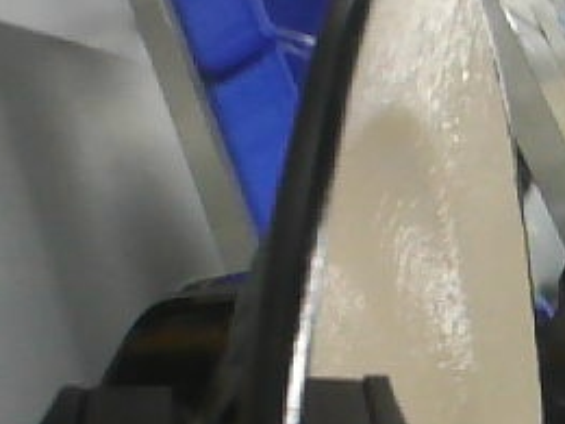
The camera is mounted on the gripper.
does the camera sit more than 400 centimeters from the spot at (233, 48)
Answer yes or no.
no

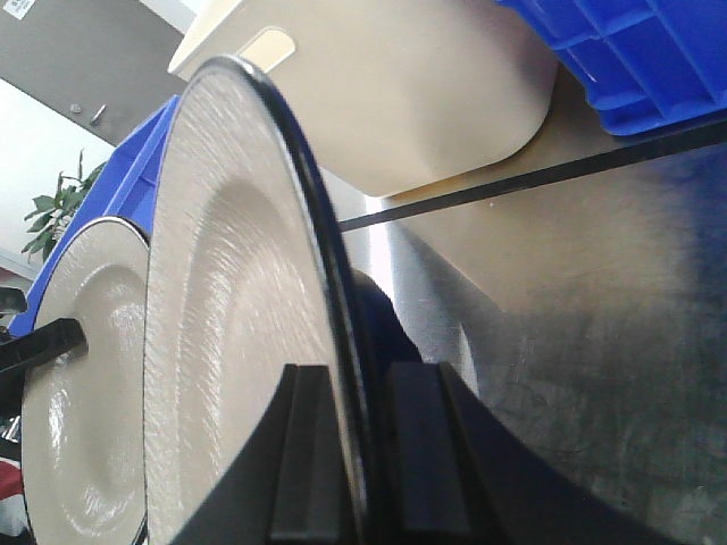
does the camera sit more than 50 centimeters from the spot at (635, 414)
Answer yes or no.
no

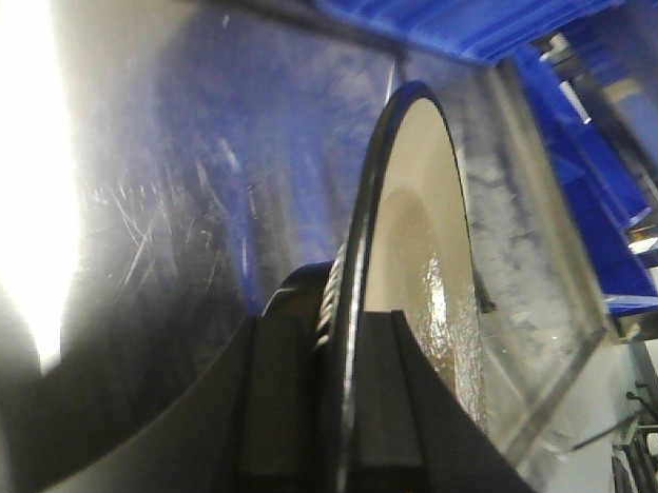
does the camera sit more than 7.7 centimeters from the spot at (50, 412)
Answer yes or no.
yes

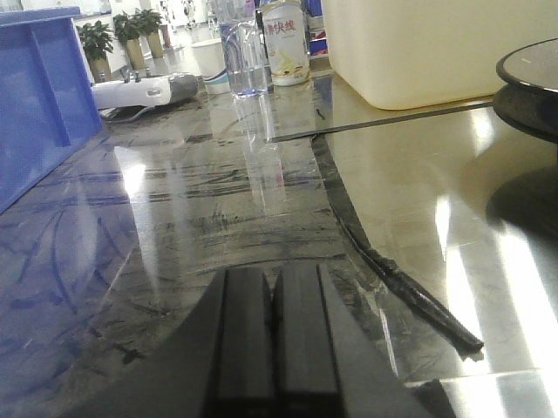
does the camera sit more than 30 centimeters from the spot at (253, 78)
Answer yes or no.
yes

